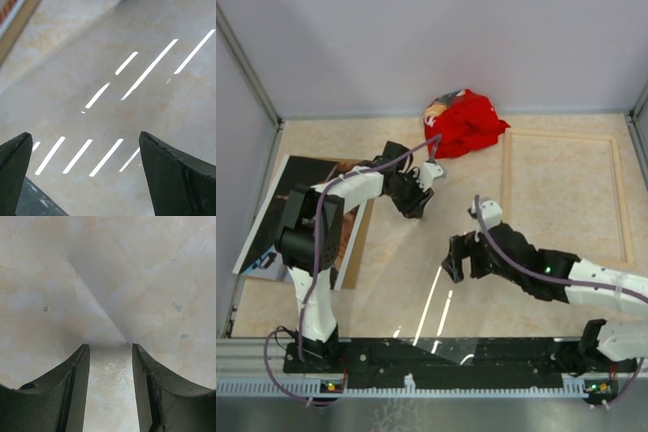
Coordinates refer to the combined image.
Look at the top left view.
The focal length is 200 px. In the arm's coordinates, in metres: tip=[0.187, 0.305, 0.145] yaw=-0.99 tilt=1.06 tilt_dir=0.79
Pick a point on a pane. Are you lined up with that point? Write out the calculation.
Pane: at (125, 108)
Spot straight below the gripper: (119, 137)
Gap right in the picture ~ 0.009 m
Gap up in the picture ~ 0.042 m
Picture right, in the arm's axes = (cos(yaw), sin(yaw)) = (cos(-0.99), sin(-0.99)) = (0.549, -0.836)
Picture up, in the arm's axes = (-sin(yaw), cos(yaw)) = (0.836, 0.549)
Move = gap right * picture right + gap up * picture up = 0.009 * (0.549, -0.836) + 0.042 * (0.836, 0.549) = (0.040, 0.016) m
Goal = tip + move = (0.187, 0.305) + (0.040, 0.016) = (0.227, 0.321) m
Distance to move = sqrt(0.040**2 + 0.016**2) = 0.043 m
Lined up (within 0.02 m)? 0.043 >= 0.02, so no
